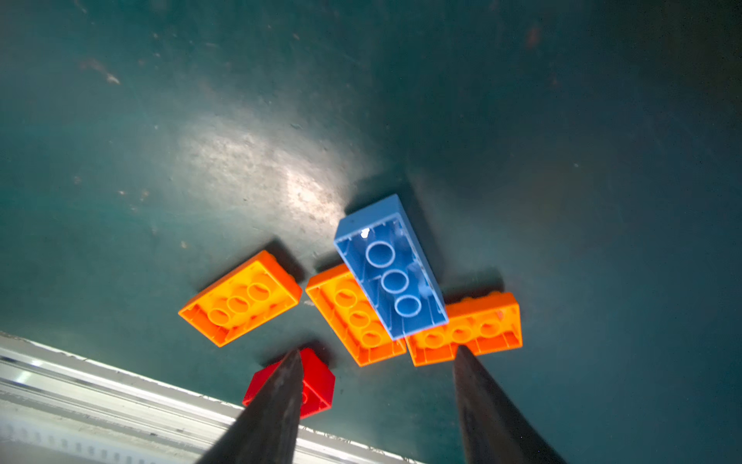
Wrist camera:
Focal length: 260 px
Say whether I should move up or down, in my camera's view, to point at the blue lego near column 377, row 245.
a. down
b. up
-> b. up
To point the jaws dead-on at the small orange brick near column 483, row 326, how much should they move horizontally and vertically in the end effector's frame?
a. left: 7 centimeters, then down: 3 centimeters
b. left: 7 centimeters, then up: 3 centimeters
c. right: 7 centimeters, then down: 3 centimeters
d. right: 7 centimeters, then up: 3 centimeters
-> c. right: 7 centimeters, then down: 3 centimeters
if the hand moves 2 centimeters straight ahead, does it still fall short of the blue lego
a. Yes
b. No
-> a. Yes
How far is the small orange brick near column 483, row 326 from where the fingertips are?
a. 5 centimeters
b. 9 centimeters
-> b. 9 centimeters
